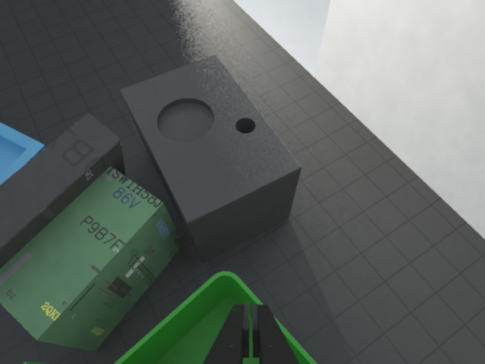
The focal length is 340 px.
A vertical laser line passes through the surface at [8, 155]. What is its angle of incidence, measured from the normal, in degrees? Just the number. 0
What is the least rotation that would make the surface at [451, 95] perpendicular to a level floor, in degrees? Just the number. 0
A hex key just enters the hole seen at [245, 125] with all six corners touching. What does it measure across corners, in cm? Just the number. 1.0
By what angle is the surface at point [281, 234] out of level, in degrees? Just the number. 0
